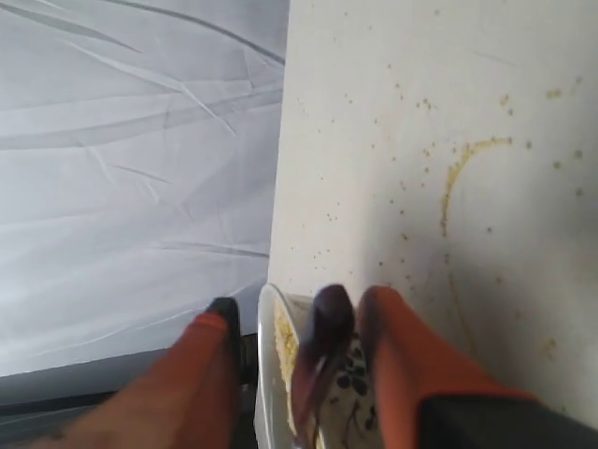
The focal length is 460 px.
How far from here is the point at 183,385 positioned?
77 millimetres

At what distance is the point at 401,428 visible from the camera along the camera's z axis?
0.091 metres

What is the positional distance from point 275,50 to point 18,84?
24.3cm

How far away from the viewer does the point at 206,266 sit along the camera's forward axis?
66.5cm

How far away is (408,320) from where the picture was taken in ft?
0.324

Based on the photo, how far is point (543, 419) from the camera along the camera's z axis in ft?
0.210

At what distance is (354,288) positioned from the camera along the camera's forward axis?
25.3 cm

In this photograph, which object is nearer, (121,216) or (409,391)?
(409,391)

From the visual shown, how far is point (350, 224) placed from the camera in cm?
24.7

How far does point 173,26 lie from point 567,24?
38.9 cm

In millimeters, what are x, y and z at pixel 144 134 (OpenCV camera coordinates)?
(-166, -77, 502)

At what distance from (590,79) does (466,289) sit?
0.077m

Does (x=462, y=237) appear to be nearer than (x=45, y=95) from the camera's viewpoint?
Yes

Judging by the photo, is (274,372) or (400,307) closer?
(400,307)

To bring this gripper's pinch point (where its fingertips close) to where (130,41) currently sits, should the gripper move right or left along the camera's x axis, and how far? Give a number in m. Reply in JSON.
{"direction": "left", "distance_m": 0.156}

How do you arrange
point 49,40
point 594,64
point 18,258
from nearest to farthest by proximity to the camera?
point 594,64
point 49,40
point 18,258

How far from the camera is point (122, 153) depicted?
511mm

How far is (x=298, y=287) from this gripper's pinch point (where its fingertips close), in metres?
0.259

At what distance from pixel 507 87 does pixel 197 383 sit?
10.8cm

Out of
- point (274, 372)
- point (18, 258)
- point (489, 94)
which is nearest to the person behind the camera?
point (489, 94)

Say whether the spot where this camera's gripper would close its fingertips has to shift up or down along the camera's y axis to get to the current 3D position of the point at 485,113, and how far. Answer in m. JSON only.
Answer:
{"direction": "up", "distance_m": 0.061}

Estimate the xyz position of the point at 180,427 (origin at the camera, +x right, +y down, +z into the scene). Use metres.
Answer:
(-0.017, 0.032, 0.067)

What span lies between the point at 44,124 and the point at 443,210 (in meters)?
0.435

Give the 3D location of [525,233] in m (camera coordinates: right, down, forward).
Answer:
(0.061, 0.008, 0.125)

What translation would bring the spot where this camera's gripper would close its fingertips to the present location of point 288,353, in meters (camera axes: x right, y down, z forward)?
(-0.005, 0.020, 0.048)

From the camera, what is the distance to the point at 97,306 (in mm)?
652

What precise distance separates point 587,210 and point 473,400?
6.1cm
